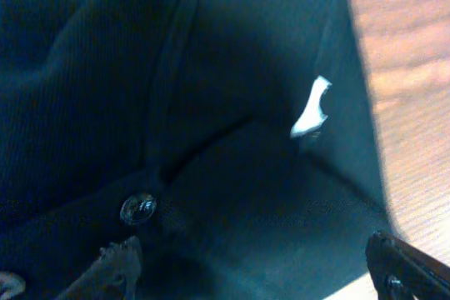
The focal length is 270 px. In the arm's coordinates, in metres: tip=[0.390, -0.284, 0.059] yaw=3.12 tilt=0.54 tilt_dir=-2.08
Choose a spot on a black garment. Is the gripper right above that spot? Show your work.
Black garment: pixel (147, 102)
Going straight down, the gripper lands at: (222, 209)
Gap right in the image: about -0.041 m
Gap up in the image: about 0.059 m
Image right, in the arm's axes = (cos(yaw), sin(yaw)) = (cos(3.12), sin(3.12)) = (-1.000, 0.022)
Image up, in the arm's axes = (-sin(yaw), cos(yaw)) = (-0.022, -1.000)
Move = gap right * image right + gap up * image up = -0.041 * (-1.000, 0.022) + 0.059 * (-0.022, -1.000) = (0.040, -0.060) m
New position = tip + move = (0.390, -0.284) + (0.040, -0.060) = (0.430, -0.344) m
Length of the move = sqrt(0.040^2 + (-0.060)^2) = 0.072 m
Lined up (within 0.02 m)? 0.072 >= 0.02, so no
